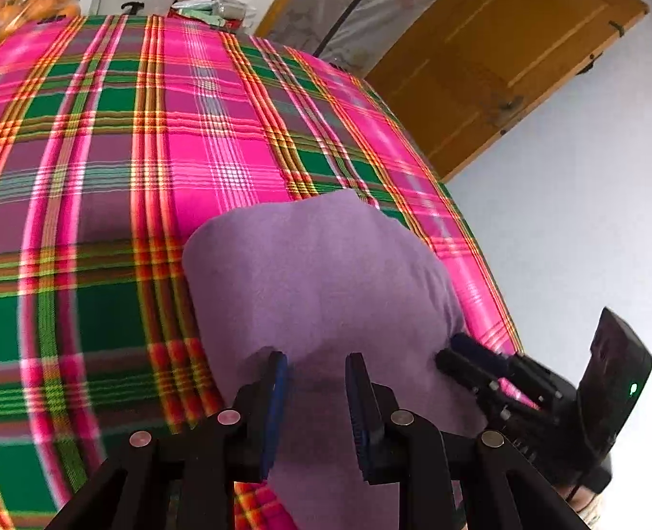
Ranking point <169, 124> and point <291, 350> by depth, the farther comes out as point <169, 124>.
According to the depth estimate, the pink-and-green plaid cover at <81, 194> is 13.8 cm from the camera.
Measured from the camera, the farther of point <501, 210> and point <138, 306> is point <501, 210>.
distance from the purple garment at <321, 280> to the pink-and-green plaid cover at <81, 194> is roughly 16.5 cm
